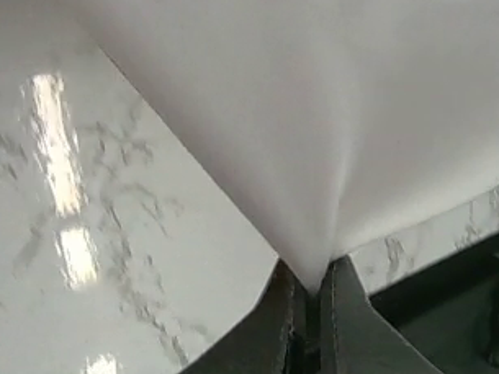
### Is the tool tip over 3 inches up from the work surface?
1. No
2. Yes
2

